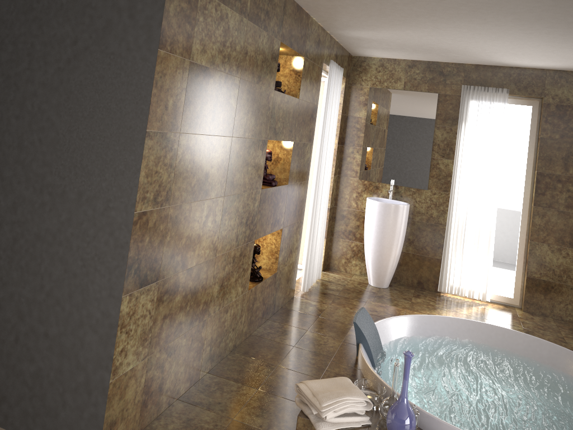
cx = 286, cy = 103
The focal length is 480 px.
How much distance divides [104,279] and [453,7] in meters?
2.72

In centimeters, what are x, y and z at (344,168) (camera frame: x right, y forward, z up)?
(68, 566, -75)

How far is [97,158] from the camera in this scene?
7.13 ft

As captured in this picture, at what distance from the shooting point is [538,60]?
15.4ft

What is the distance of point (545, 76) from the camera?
5.05 metres

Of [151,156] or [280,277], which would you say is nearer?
[151,156]

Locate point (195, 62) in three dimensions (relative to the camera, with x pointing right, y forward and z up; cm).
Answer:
(-46, 243, 21)

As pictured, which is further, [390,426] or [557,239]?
[557,239]

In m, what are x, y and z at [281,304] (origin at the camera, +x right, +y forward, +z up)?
(-0.04, 4.16, -1.73)

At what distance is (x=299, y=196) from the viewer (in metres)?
4.33

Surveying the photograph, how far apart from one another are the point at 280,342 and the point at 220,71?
207cm

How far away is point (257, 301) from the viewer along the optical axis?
3.60 meters

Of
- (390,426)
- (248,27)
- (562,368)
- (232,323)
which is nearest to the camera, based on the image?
(390,426)

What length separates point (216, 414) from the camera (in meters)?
2.52

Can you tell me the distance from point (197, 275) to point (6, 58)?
1.50 m

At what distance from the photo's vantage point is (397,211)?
16.5 feet

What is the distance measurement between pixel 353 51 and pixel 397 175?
148cm

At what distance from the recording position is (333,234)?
5.62m

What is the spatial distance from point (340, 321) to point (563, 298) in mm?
2437

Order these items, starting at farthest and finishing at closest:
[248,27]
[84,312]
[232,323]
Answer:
[232,323], [248,27], [84,312]

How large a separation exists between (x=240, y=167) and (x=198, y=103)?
0.72m

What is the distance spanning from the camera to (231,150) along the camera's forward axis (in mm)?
2923

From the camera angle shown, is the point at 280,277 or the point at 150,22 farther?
the point at 280,277
